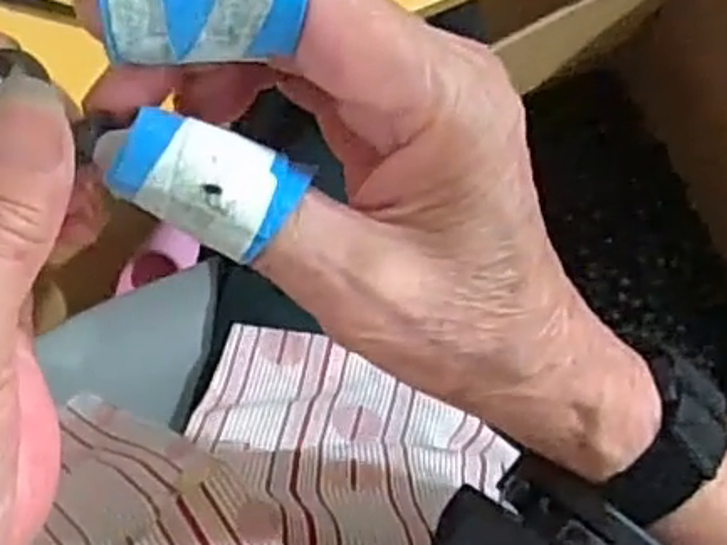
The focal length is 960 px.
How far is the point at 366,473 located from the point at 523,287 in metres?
0.159

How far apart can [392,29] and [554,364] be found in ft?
0.283

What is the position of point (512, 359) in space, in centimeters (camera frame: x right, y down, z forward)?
(3.1, 1.9, 21.9)

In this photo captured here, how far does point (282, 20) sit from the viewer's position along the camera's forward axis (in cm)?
18.3

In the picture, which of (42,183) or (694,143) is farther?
(694,143)

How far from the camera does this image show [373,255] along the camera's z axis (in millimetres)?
201

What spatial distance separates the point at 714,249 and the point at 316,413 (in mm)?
626

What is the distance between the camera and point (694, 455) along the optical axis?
0.822 feet

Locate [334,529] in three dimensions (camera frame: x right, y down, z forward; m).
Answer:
(-0.010, 0.084, 0.316)

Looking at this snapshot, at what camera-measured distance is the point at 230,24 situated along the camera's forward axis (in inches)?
7.15

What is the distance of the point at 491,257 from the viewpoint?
20.7 cm

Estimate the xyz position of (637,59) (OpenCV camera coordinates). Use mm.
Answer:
(243, -193, 950)

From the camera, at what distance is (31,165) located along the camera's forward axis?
18.9 centimetres

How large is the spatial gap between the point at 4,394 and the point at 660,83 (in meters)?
0.845

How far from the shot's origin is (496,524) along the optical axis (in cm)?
23.9

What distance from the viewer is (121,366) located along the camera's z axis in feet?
1.649

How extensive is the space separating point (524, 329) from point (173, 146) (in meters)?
0.085

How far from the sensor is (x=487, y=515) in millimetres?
241

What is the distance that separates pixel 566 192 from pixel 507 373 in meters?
0.751
